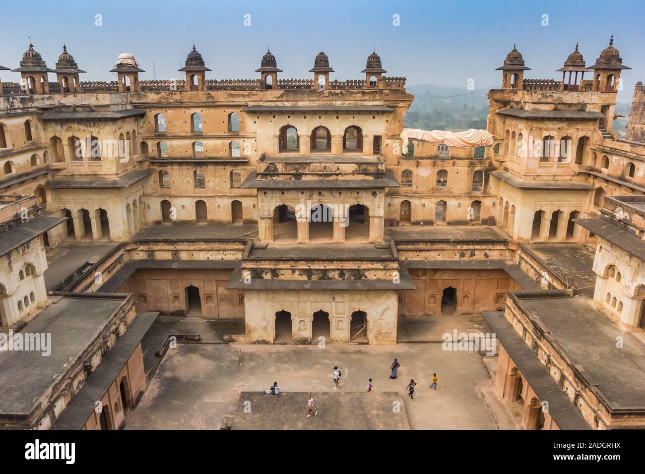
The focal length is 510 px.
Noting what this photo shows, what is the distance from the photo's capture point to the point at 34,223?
2020 centimetres

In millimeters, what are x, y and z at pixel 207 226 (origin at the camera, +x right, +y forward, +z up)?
(-7536, 33188, 700)

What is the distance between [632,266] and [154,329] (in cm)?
2354

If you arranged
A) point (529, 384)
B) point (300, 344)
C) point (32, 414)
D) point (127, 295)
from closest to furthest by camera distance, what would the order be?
point (32, 414) < point (529, 384) < point (127, 295) < point (300, 344)

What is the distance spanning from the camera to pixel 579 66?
31562 mm

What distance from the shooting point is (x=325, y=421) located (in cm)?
1948

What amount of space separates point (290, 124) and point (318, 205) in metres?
5.37

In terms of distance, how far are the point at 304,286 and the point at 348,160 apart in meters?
7.85

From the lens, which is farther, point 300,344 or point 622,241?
point 300,344

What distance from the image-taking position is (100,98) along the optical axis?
29.4 m

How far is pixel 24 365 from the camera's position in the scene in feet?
54.5

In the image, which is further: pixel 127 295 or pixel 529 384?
pixel 127 295

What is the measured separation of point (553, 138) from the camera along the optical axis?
94.0 feet

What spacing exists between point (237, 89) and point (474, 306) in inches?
789

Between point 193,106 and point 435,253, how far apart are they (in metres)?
17.8

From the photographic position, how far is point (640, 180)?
82.9 feet

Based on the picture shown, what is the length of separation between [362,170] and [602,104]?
49.0 feet

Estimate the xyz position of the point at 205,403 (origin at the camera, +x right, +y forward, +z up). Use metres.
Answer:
(-5.02, 21.75, -7.18)

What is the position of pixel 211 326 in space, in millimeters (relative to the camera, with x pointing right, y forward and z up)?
(-6419, 29281, -5184)

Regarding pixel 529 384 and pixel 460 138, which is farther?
pixel 460 138

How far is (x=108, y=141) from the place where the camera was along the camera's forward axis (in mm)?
29094

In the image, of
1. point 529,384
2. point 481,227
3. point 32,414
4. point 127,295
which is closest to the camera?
point 32,414

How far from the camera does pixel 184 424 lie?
2048 cm
